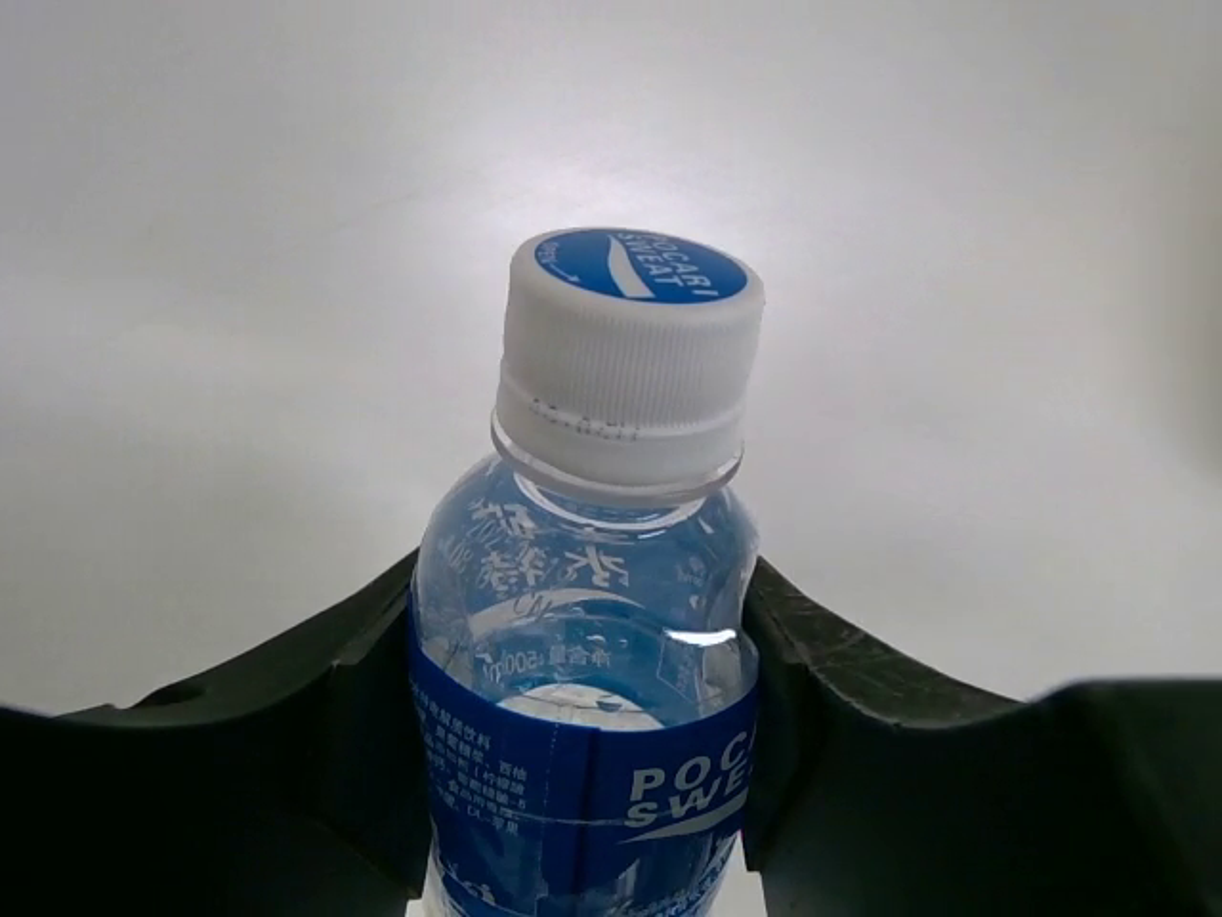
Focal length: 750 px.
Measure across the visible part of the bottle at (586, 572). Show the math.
Real size ~ 5.0 cm
Opposite edges: (415, 570), (751, 575)
Size in pixels = sqrt((751 - 415)**2 + (575 - 570)**2) = 336 px
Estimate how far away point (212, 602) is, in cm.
25.9
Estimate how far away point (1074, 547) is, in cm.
43.6
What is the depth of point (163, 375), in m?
0.241
